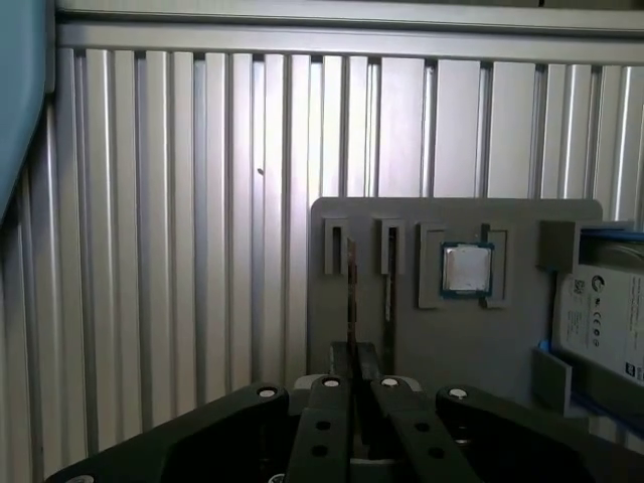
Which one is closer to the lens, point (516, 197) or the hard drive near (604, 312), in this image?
The hard drive near (604, 312) is closer to the camera.
